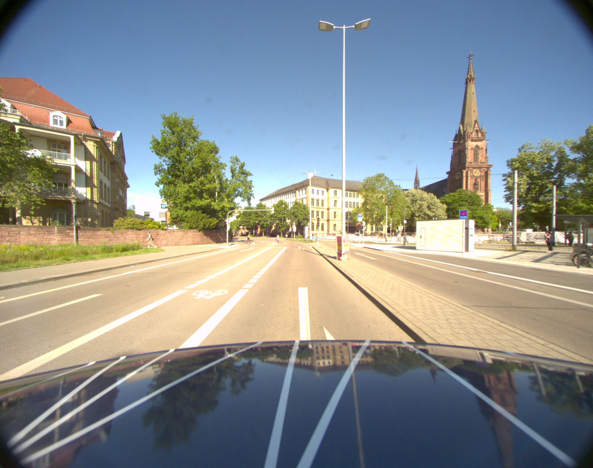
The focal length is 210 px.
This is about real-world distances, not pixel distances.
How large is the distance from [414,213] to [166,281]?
78.2 metres

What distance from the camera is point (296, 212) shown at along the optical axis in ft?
220

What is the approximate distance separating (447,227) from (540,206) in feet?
121

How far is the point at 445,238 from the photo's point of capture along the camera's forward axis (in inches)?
711

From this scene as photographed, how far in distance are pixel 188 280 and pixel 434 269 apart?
1094 centimetres

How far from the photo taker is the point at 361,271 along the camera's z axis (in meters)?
8.45

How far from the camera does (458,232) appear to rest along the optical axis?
1733 cm

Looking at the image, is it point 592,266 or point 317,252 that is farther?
point 317,252

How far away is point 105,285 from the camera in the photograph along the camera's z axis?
7.55m

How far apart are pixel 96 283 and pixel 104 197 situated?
36735 millimetres

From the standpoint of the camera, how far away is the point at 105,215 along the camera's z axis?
111ft

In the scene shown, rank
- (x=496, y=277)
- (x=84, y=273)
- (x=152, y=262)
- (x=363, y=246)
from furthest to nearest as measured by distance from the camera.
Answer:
(x=363, y=246), (x=152, y=262), (x=84, y=273), (x=496, y=277)

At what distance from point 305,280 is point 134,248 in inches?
678

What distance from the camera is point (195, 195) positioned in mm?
33649

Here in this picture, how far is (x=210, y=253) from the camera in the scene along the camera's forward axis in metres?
20.1

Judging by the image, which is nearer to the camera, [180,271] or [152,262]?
[180,271]

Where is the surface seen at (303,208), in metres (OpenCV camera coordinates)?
(1.76, -9.11, 67.74)

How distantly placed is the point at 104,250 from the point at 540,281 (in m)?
24.2

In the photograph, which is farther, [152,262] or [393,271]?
[152,262]

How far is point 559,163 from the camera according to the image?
40715 millimetres

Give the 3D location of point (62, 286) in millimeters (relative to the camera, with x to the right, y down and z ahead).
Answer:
(-8565, 1814, 7590)

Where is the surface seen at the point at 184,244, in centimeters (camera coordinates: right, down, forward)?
(-1572, 116, 2885)

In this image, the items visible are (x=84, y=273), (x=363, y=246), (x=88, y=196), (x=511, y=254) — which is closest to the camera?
(x=84, y=273)
